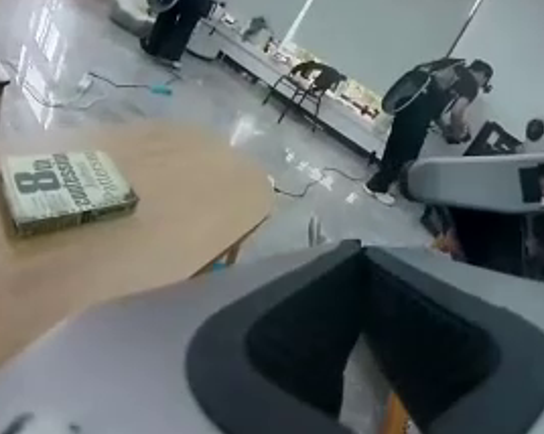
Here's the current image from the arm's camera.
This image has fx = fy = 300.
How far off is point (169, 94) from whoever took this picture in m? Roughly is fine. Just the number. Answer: 2.3
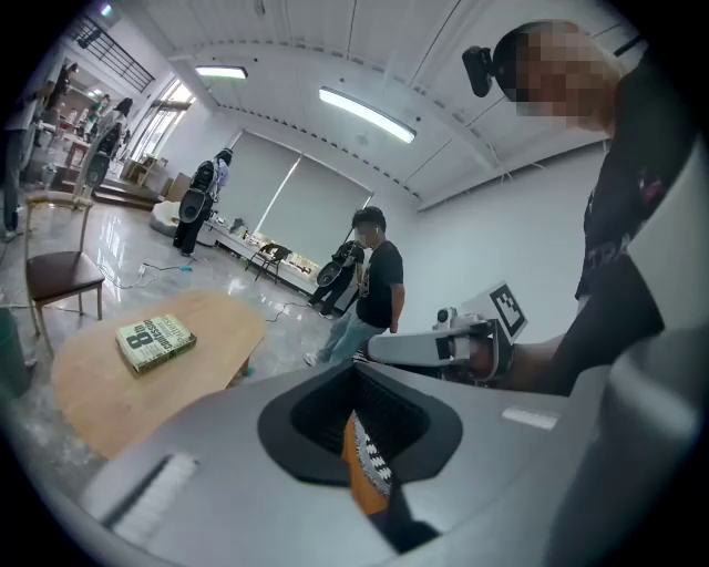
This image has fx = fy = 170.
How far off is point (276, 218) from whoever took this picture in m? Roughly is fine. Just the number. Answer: 3.2
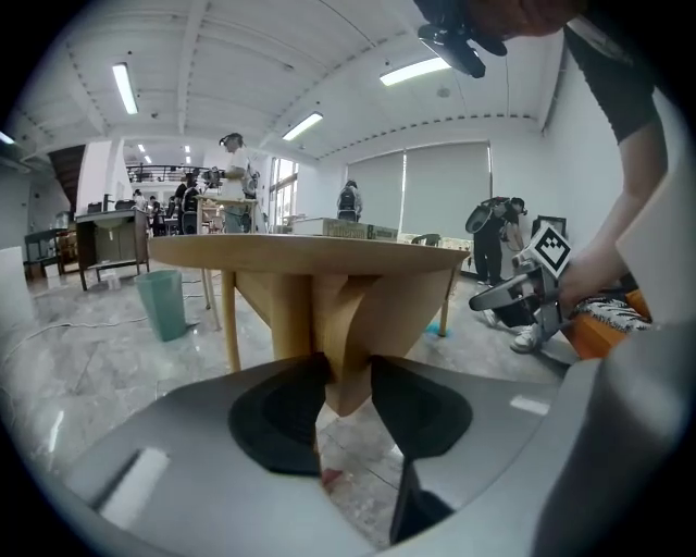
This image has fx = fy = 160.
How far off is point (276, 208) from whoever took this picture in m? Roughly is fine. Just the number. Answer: 5.8
